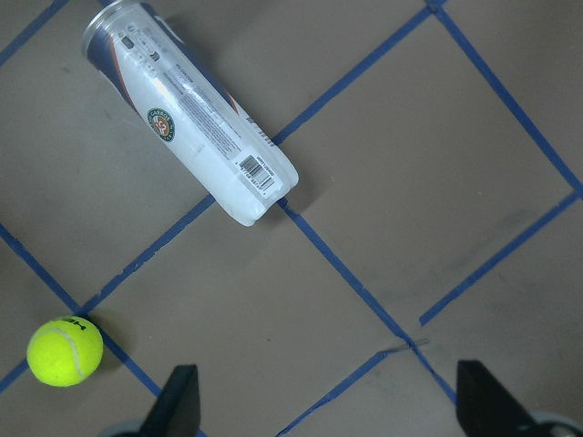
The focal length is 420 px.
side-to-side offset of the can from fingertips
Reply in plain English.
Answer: Estimate: 10.0 cm left.
